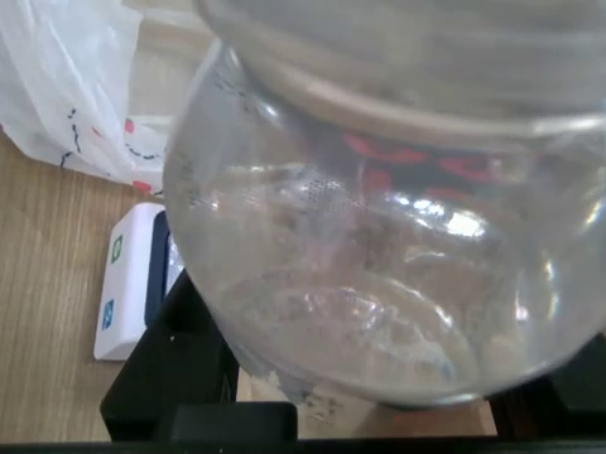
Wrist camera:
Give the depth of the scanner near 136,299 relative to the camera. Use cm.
That's 25.4cm.

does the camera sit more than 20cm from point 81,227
yes

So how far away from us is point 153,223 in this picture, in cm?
Roughly 27.7cm.

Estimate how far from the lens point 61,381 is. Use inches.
Somewhere near 9.7in.

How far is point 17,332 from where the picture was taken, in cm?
Maybe 24.9cm.

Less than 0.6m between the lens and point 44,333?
yes

